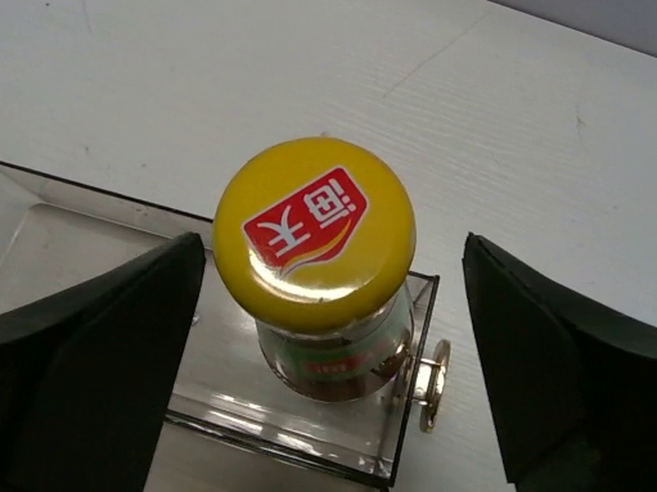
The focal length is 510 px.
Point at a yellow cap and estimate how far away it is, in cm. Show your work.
Location: (315, 229)
Edge pixels: (214, 235), (414, 235)
Size in the image = 414 − 214 = 200 px
Actual size ≈ 3.2 cm
Depth = focal length × actual size / size in the image = 510 × 3.2 / 200 = 8.2 cm
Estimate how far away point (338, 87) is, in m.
0.31
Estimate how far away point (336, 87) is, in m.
0.31
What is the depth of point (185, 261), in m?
0.14
